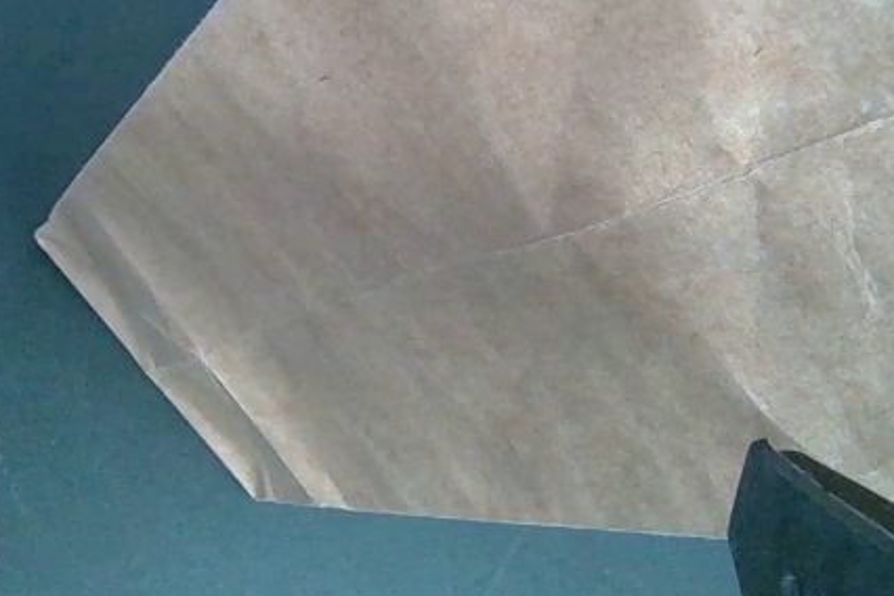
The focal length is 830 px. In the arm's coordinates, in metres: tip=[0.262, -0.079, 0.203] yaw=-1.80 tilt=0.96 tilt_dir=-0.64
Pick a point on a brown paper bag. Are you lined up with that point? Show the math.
Brown paper bag: at (588, 160)
Spot straight below the gripper: (60, 529)
Error right in the picture ≈ 0.023 m
Error up in the picture ≈ 0.040 m
Picture right, in the arm's axes = (cos(yaw), sin(yaw)) = (cos(-1.80), sin(-1.80)) = (-0.227, -0.974)
Picture up, in the arm's axes = (-sin(yaw), cos(yaw)) = (0.974, -0.227)
Move = error right × picture right + error up × picture up = 0.023 × (-0.227, -0.974) + 0.040 × (0.974, -0.227) = (0.034, -0.031) m
New position = tip + move = (0.262, -0.079) + (0.034, -0.031) = (0.296, -0.110) m
Length of the move = √(0.034² + (-0.031)²) = 0.046 m
Lined up (within 0.02 m)? 0.046 ≥ 0.02, so no
